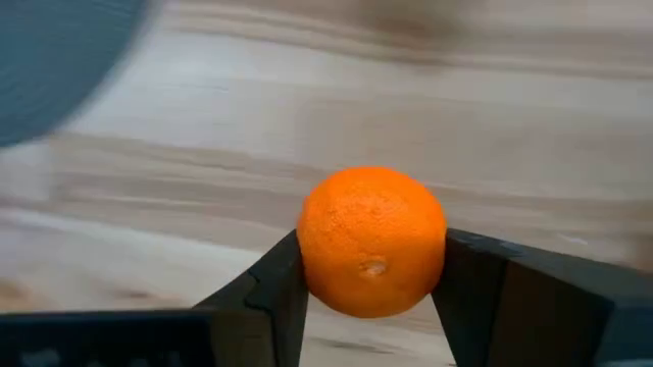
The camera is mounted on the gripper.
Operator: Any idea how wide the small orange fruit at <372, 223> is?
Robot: About 1.5 inches.
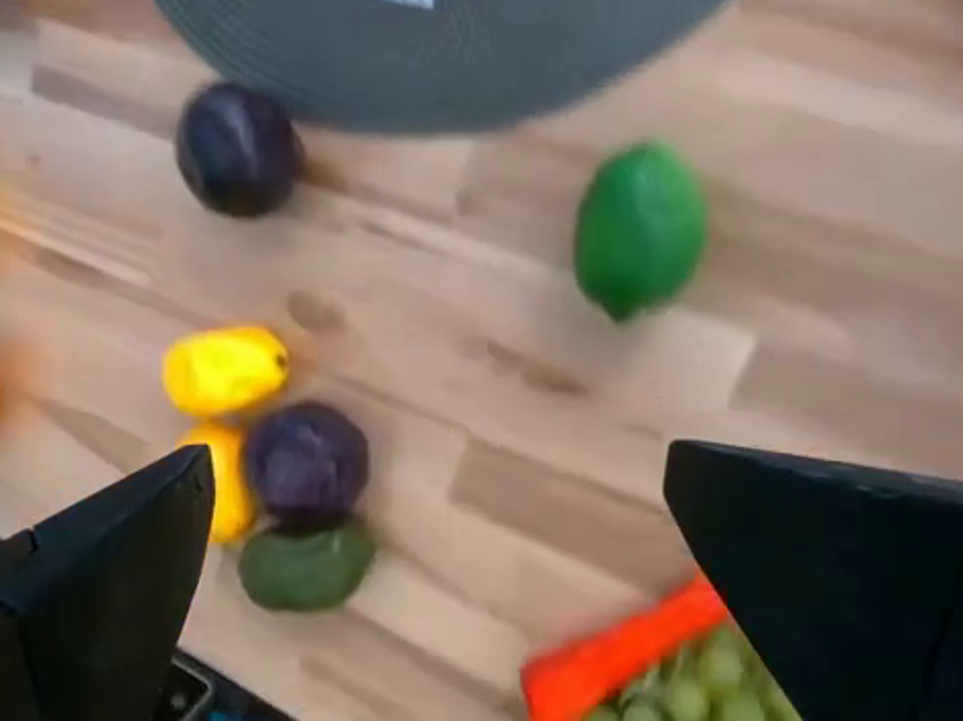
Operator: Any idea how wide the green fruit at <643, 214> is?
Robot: About 1.8 inches.
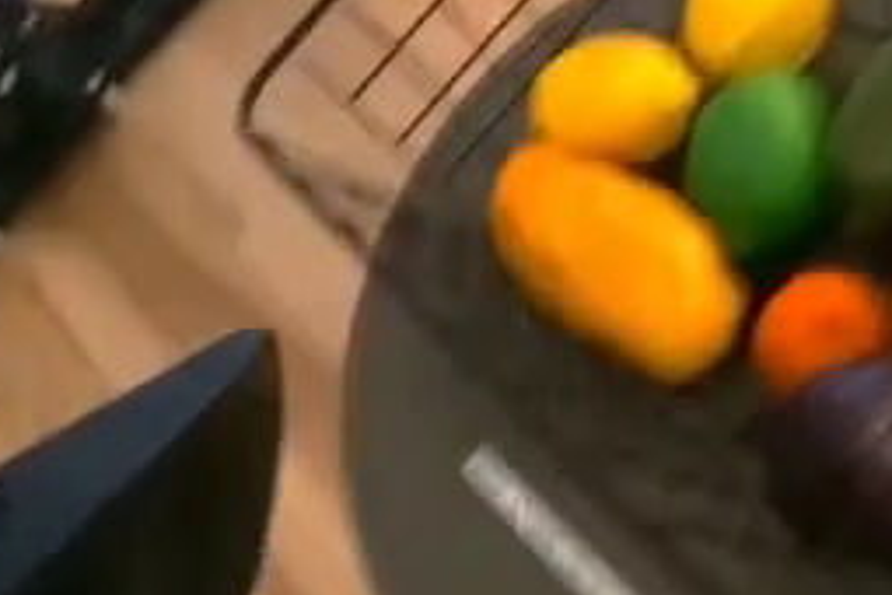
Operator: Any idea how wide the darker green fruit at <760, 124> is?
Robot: About 1.8 inches.
